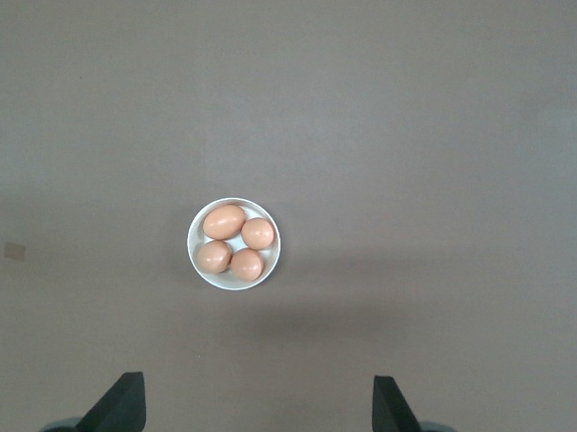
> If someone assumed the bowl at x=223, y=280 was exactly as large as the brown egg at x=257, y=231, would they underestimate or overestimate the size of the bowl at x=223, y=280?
Underestimate.
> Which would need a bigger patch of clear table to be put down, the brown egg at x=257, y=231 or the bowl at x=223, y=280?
The bowl.
